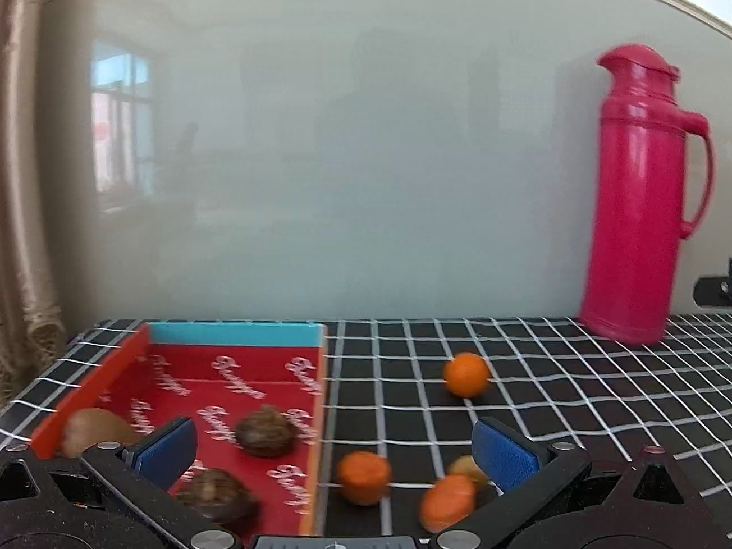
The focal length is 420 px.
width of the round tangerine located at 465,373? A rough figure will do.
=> 4 cm wide.
